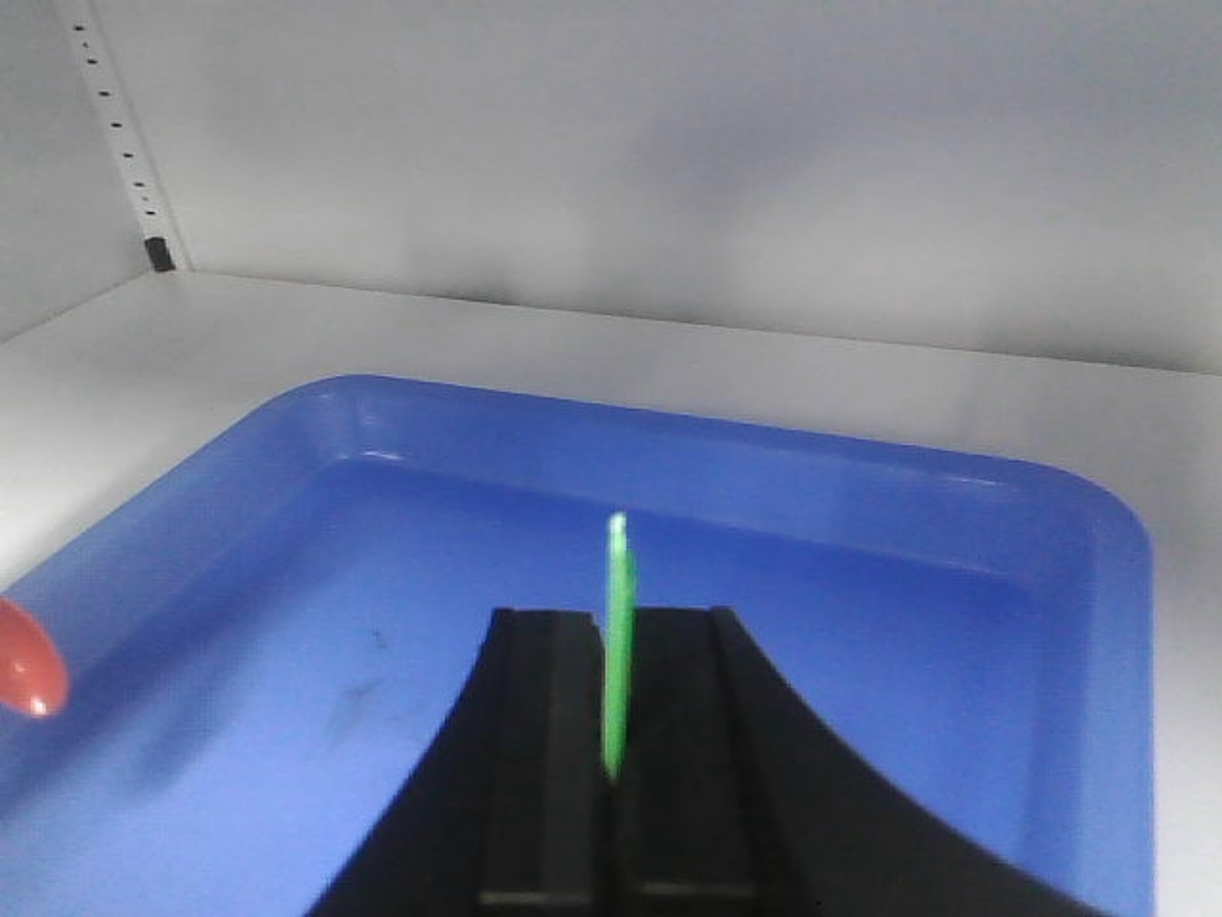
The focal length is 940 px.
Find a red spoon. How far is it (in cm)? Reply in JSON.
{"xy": [31, 663], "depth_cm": 21.9}
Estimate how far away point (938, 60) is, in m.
0.39
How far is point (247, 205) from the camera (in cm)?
60.9
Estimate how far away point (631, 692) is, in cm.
10.3
